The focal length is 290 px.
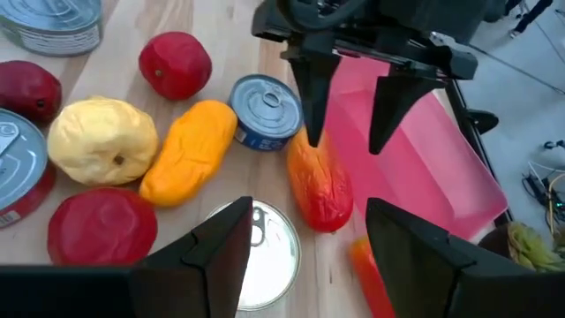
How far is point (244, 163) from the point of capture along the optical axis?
30.7 cm

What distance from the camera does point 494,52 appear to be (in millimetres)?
3386

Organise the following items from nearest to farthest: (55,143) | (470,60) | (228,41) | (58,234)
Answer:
(58,234), (55,143), (470,60), (228,41)

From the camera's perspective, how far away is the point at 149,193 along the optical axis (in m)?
0.22

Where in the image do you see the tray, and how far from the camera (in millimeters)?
(415, 151), 443 millimeters

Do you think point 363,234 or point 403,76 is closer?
point 403,76

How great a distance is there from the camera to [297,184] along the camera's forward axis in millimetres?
294

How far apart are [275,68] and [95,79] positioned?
0.707ft

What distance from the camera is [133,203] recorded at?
19.6cm

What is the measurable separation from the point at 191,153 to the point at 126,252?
0.09 m

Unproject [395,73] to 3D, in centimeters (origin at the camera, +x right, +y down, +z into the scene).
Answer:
(9.6, -7.4, 24.7)

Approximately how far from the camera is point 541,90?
3.46 m

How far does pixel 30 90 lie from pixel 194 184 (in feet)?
0.46

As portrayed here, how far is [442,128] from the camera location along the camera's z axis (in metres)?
0.41

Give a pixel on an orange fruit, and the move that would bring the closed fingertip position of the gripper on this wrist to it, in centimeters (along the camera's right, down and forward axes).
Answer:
[188, 152], offset (-8.8, -2.5, 12.7)

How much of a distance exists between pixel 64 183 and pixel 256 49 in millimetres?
278

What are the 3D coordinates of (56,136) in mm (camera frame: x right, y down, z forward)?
(-152, -16, 192)

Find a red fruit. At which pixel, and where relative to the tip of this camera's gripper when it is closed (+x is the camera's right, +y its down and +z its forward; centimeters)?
[175,64], offset (-11.0, -10.6, 15.6)

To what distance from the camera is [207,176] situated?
0.24 metres

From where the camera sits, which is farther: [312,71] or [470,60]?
[470,60]

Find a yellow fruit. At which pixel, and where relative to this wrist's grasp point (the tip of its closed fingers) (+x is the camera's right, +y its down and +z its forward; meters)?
(101, 140), offset (-0.135, -0.032, 0.087)
